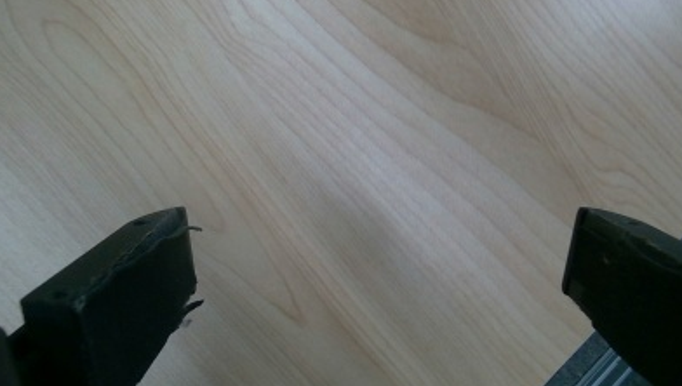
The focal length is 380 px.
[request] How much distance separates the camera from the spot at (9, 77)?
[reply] Somewhere near 142 mm.
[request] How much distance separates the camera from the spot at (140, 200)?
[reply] Somewhere near 147 mm.
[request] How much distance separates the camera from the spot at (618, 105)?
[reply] Somewhere near 180 mm.
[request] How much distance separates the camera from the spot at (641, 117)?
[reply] Somewhere near 182 mm.
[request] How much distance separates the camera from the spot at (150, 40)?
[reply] Somewhere near 150 mm.
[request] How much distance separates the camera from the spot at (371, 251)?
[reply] Somewhere near 160 mm.
